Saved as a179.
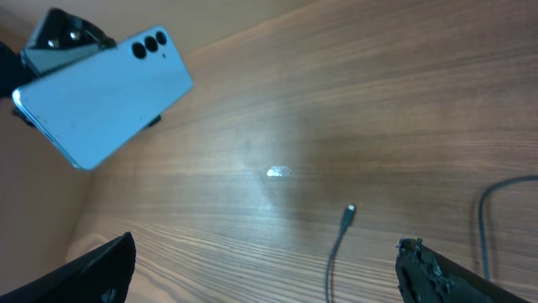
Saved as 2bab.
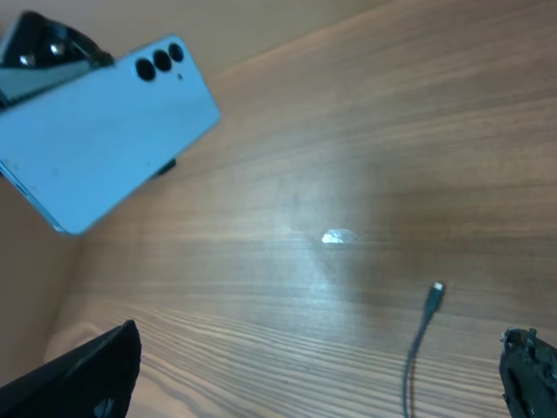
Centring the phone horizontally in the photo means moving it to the right.
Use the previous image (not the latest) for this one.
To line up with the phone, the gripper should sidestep left.
